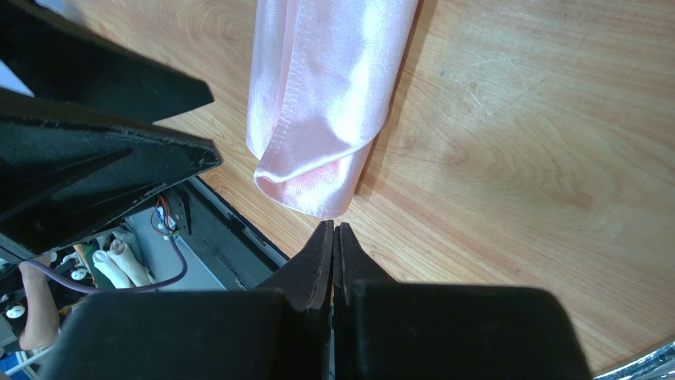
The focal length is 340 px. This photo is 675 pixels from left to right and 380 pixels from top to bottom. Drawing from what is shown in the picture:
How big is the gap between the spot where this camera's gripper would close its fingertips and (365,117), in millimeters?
56

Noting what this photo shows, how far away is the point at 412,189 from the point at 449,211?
2.3cm

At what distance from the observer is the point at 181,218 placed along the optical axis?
47.0 cm

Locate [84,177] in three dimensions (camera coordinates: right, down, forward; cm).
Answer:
(-9.6, -0.4, 13.0)

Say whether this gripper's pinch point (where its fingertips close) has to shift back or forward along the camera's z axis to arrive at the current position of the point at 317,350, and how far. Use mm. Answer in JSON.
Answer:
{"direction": "back", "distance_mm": 92}

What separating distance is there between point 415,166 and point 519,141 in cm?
5.3

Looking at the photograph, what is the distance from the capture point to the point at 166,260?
669mm

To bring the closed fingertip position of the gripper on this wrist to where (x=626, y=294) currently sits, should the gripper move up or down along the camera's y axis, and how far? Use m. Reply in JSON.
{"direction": "down", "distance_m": 0.023}

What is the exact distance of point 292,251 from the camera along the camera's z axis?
30.5cm

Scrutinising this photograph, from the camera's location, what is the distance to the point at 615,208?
4.80 inches

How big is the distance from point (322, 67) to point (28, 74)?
136 mm

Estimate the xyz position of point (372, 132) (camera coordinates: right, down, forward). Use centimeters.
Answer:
(2.0, -2.8, 16.9)

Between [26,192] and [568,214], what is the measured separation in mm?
207

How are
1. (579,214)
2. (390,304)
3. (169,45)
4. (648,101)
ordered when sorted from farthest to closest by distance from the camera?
1. (169,45)
2. (579,214)
3. (648,101)
4. (390,304)

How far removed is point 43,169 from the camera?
0.126m

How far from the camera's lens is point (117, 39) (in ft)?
1.354

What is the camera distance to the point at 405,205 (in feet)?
0.629

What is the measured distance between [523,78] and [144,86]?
0.578ft

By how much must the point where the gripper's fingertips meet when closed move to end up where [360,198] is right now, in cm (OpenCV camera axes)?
(1.8, -1.1, 6.6)

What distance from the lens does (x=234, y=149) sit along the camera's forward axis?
1.010 ft

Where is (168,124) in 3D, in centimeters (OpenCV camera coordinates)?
(-19.4, -7.6, 39.9)

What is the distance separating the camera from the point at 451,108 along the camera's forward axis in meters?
0.151

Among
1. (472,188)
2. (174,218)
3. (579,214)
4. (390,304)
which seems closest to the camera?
(390,304)

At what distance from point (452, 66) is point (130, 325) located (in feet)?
0.483

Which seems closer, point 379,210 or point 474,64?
point 474,64

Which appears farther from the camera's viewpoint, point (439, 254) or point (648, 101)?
point (439, 254)

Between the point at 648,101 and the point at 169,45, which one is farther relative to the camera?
the point at 169,45
